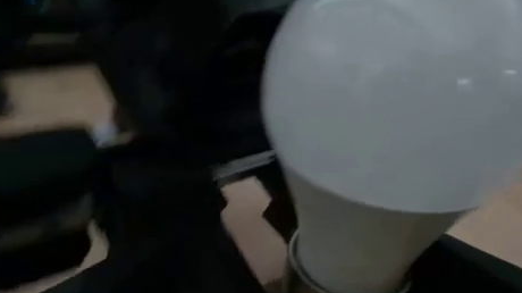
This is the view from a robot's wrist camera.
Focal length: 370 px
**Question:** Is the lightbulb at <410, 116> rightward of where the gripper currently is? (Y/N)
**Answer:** Y

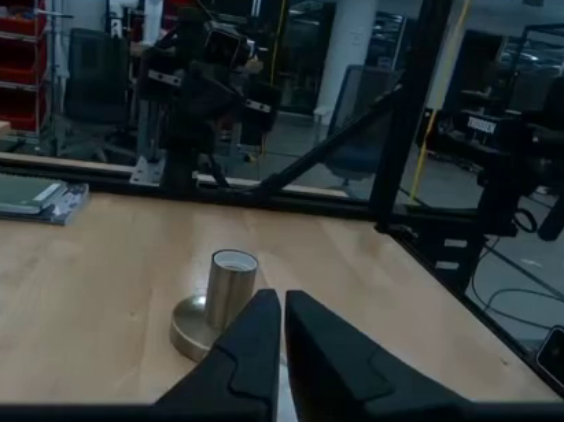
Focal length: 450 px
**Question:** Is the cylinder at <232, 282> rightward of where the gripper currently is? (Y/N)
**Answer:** N

